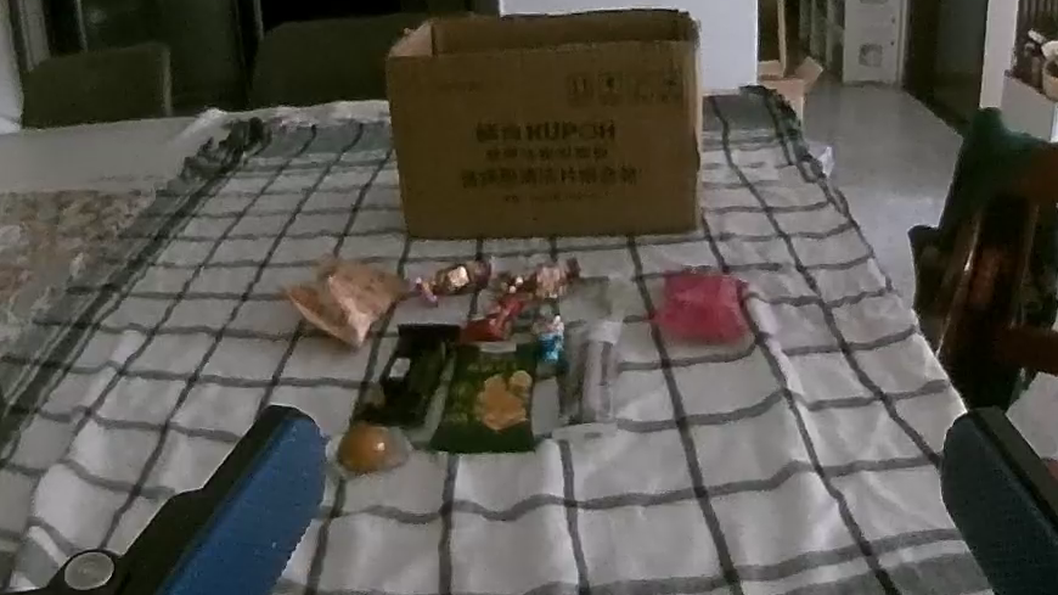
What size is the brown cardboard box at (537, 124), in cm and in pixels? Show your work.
Real size ≈ 23.1 cm
Edges: (393, 130), (701, 119)
Apparent size = √((701 - 393)² + (130 - 119)²) = 308 px
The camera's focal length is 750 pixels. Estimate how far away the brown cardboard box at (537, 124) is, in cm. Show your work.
Distance from the camera = focal length · real size / apparent size = 750 · 23.1 / 308 = 56.2 cm
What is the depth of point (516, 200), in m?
0.57
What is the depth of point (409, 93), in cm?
53.7
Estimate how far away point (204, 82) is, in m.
1.89
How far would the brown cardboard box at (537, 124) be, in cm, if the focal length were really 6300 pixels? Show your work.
Distance from the camera = focal length · real size / apparent size = 6300 · 23.1 / 308 = 472.5 cm
